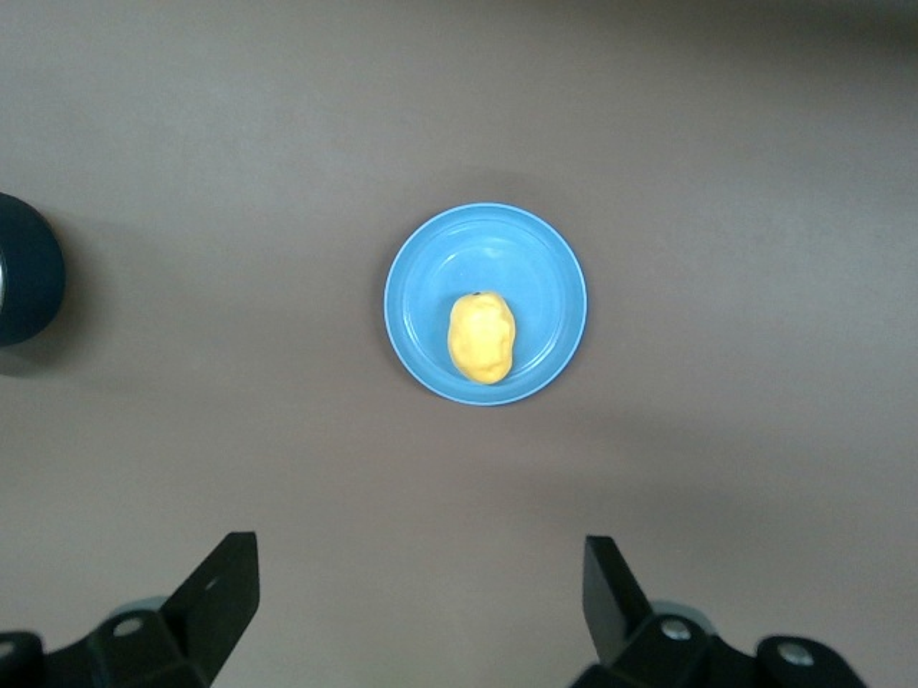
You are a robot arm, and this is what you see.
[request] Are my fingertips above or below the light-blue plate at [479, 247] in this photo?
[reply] below
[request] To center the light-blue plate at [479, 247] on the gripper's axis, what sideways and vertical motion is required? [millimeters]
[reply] 32 right, 112 up
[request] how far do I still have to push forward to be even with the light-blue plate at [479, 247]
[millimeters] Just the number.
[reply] 406
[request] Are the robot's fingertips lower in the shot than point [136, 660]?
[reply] no
